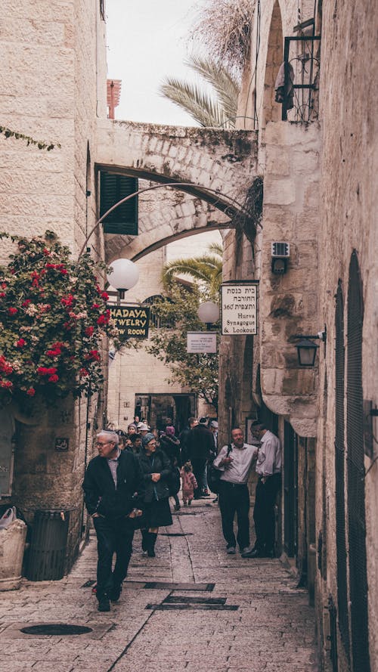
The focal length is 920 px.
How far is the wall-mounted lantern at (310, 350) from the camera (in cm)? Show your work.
Edges: (325, 327), (301, 367)
Physical size: about 39.9 cm
Size in pixels = sqrt((325 - 301)^2 + (367 - 327)^2) = 47 px
Depth = focal length * physical size / size in pixels = 920 * 39.9 / 47 = 781.0 cm
